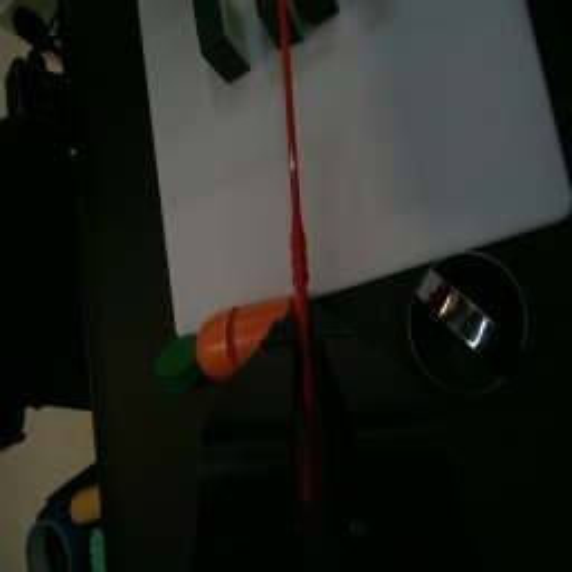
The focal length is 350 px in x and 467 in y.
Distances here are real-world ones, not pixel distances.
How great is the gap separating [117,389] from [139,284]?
72mm

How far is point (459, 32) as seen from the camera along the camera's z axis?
8.10 inches

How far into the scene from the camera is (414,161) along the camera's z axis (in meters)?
0.21

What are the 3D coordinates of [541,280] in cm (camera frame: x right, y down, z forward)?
(13.6, -0.3, 18.6)

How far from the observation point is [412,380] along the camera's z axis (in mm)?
85

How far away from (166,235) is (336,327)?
209mm

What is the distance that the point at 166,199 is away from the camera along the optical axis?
289mm

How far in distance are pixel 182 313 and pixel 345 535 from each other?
209mm

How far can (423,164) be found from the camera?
21.1 cm

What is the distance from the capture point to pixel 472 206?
0.20m

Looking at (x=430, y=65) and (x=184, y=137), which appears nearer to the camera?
(x=430, y=65)

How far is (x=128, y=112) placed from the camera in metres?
0.31

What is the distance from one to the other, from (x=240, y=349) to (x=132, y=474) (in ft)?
0.49

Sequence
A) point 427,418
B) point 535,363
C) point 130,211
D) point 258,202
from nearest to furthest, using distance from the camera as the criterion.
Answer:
1. point 427,418
2. point 535,363
3. point 258,202
4. point 130,211

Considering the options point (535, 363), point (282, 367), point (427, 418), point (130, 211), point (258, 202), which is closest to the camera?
point (427, 418)

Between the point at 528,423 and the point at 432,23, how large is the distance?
0.597ft

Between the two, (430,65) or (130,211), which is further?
(130,211)

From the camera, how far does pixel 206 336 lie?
0.780ft

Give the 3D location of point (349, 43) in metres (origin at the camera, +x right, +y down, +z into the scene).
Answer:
(0.041, -0.122, 0.232)

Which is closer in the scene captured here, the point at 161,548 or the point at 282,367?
the point at 282,367

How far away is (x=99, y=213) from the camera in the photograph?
321 mm

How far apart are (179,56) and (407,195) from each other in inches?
8.16

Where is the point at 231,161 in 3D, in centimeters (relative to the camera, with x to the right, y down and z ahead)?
(-4.3, -7.1, 26.5)
